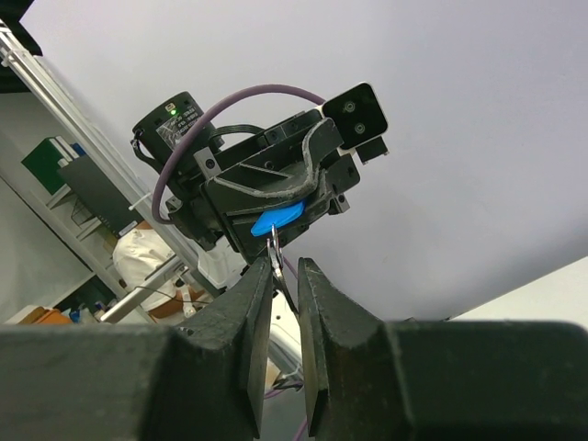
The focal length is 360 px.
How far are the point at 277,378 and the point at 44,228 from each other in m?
2.73

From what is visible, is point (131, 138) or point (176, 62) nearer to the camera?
point (176, 62)

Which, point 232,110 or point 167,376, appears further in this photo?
point 232,110

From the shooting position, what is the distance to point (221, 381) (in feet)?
0.16

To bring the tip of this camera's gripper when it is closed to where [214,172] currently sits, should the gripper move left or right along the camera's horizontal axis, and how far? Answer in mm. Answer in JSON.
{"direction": "left", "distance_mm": 45}

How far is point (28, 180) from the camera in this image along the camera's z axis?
2773mm

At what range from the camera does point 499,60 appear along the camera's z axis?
0.56 meters

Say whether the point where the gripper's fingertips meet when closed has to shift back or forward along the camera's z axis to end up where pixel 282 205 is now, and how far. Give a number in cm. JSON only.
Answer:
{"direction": "forward", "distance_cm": 1.9}

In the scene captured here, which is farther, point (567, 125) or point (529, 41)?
point (567, 125)

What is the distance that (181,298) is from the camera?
57.07 inches

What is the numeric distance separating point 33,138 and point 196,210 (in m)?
3.34

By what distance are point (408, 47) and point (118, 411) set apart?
25.20 inches

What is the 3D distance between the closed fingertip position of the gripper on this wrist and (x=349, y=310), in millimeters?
63

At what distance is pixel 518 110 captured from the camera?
0.58 meters

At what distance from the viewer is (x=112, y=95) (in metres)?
0.66

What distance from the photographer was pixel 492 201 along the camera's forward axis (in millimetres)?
645

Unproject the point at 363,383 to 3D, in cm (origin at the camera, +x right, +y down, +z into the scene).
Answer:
(0.9, 2.0, 4.4)

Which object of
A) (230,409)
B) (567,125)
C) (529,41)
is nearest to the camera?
(230,409)

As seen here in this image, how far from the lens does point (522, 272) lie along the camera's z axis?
27.09 inches

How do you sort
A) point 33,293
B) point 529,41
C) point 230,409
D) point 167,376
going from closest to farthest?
point 167,376
point 230,409
point 529,41
point 33,293

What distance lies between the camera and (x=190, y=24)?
1.948 ft

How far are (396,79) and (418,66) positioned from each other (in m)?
0.04

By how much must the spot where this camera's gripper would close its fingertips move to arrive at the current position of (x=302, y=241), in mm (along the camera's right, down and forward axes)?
(24, 25, 579)

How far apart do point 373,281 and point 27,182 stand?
302.9cm

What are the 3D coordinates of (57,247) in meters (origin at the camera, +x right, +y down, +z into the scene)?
(-1.851, 0.224, 2.826)

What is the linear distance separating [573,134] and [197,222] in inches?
24.37

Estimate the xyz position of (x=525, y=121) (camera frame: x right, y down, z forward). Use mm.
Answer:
(384, -160, 587)
